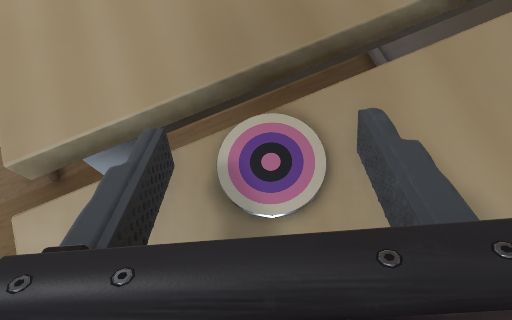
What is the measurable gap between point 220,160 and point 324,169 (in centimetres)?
5.4

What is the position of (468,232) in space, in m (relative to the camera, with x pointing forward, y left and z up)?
(0.073, -0.041, -0.014)

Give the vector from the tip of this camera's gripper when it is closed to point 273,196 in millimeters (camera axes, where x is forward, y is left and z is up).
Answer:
(23, -6, -27)

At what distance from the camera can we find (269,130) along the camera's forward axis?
0.657 ft

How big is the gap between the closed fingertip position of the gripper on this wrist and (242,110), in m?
0.949

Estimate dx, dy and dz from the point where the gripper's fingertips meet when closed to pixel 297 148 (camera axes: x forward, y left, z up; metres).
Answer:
(0.031, -0.019, -0.003)

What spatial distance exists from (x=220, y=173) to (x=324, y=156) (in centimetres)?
5.4

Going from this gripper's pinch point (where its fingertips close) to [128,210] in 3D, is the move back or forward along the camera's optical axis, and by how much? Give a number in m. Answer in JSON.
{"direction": "back", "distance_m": 0.048}

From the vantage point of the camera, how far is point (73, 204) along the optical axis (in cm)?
19.8

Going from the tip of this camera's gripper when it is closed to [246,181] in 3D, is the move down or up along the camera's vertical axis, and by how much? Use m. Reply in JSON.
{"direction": "down", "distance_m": 0.020}

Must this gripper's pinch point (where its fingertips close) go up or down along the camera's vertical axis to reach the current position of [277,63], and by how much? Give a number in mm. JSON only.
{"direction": "up", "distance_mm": 49}

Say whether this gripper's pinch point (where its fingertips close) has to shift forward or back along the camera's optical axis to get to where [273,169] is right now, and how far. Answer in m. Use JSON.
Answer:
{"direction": "forward", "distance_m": 0.028}

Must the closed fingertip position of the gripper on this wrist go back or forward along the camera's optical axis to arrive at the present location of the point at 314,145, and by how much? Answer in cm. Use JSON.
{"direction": "forward", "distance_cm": 3.1}

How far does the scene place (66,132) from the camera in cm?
21.5

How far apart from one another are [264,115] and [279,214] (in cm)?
5.5

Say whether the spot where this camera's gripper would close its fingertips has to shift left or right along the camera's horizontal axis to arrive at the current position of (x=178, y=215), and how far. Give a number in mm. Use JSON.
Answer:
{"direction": "left", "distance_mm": 42}

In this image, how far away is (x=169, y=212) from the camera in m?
0.192

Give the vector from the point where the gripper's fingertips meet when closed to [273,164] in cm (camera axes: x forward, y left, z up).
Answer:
(2.9, -0.6, -1.1)

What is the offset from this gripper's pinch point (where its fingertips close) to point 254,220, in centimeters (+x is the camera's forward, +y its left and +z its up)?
(2.3, 0.3, -3.9)

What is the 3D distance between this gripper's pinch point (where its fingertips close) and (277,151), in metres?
0.033
